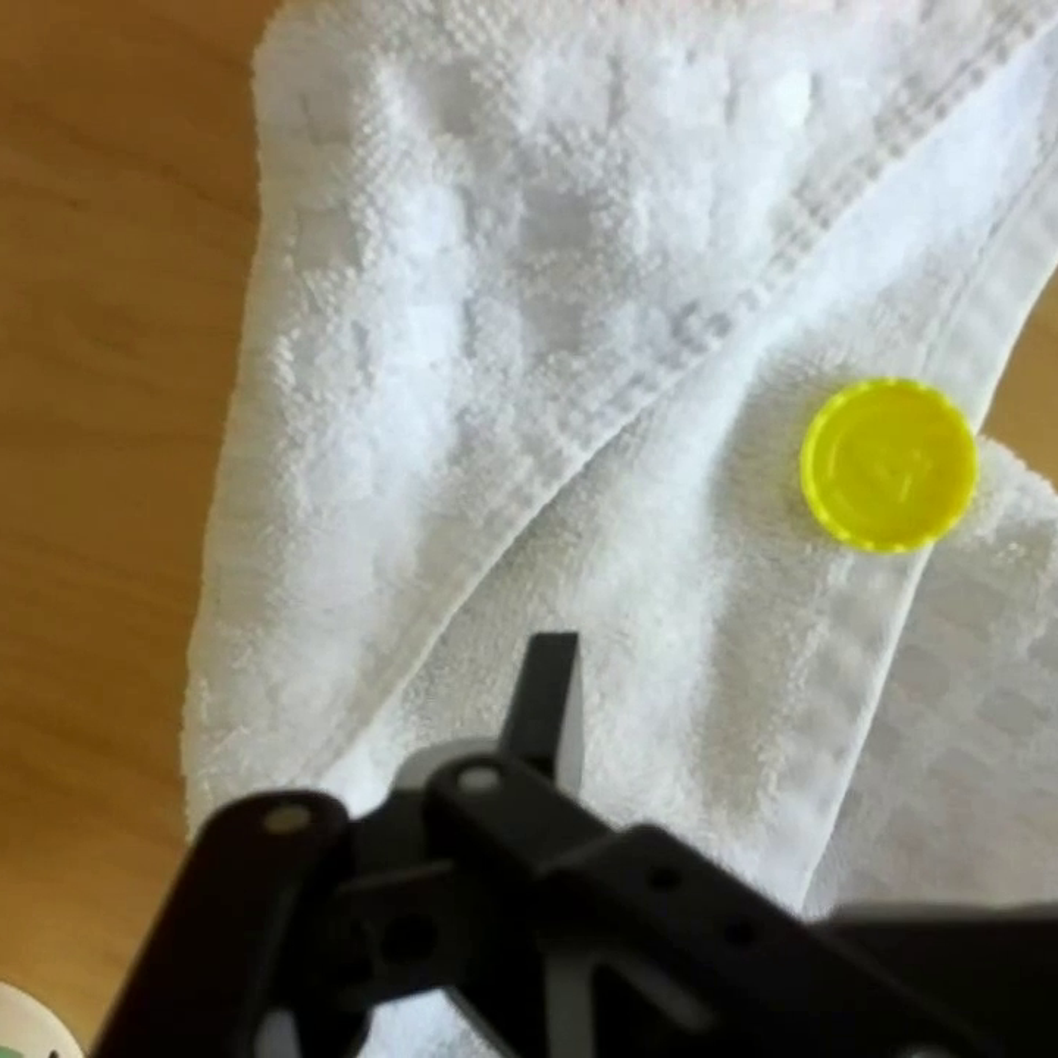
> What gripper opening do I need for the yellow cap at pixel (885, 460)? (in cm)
3 cm
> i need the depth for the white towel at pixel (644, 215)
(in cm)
16 cm
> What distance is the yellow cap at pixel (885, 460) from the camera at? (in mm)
189 mm
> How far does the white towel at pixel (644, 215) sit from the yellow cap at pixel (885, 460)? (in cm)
6 cm
